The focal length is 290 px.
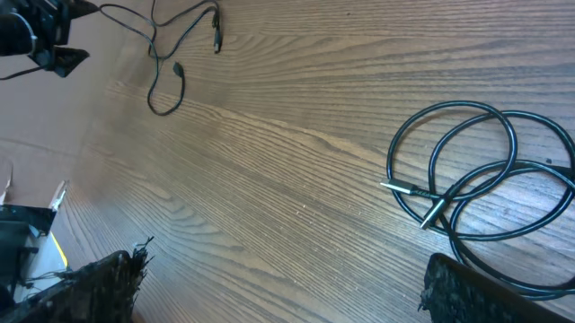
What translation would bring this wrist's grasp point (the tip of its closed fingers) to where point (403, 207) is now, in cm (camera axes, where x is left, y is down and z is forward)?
(-10.6, 0.8, 16.6)

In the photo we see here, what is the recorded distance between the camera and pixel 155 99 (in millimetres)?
584

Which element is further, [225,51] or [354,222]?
[225,51]

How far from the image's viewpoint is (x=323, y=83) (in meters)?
0.349

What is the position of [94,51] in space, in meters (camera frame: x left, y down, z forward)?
(0.479, -0.273, 0.727)

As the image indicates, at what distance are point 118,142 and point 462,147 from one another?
0.653 metres

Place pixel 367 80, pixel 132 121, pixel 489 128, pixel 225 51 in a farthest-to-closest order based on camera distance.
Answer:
pixel 132 121 > pixel 225 51 > pixel 367 80 > pixel 489 128

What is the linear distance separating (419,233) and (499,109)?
0.403ft

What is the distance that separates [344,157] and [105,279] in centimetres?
26.1

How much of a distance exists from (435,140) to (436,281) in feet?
0.659

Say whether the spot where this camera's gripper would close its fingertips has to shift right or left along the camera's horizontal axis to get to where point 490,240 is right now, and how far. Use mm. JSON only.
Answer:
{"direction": "right", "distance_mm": 156}

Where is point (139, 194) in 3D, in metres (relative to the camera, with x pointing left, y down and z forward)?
(0.268, 0.063, 0.536)

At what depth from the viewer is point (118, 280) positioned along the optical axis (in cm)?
8.2

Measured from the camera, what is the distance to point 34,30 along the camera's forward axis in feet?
1.412

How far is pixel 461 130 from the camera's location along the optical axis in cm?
25.1

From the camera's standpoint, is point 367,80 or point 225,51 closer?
point 367,80

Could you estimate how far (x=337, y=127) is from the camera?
324mm

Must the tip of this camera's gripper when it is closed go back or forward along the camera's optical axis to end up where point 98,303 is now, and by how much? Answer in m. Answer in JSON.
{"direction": "back", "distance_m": 0.020}

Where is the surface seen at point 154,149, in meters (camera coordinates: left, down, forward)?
(0.242, -0.020, 0.541)

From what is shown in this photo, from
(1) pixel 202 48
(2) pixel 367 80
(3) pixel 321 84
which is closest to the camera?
(2) pixel 367 80

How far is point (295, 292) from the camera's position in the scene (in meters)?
0.307

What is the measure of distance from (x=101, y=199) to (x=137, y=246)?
19.3cm

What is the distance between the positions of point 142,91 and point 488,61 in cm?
61.8

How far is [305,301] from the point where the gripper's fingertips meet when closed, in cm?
23.2

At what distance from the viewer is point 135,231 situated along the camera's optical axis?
20.25 inches

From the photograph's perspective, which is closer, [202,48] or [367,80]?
[367,80]

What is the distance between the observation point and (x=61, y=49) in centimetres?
52.1
